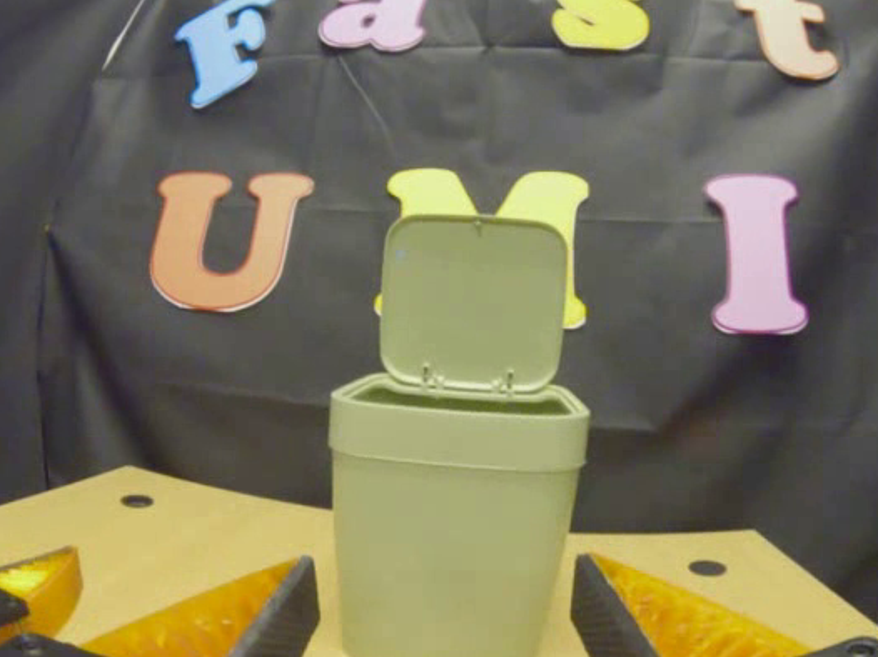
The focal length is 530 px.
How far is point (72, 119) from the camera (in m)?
0.866
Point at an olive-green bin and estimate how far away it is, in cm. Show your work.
Position in the image: (459, 431)
Edge pixels: (331, 444), (585, 444)
Size in pixels = 585 - 331 = 254 px
Physical size ~ 18.9 cm
Distance from the camera = focal length * physical size / size in pixels = 530 * 18.9 / 254 = 39.4 cm
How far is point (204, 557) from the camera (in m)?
0.572
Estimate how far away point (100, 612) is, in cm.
38.1
